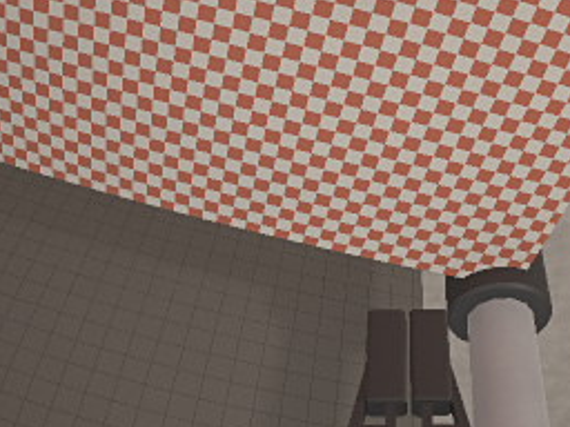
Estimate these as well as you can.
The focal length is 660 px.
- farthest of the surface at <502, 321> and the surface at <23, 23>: the surface at <502, 321>
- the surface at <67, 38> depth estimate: 0.425 m
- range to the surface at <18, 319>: 0.733 m
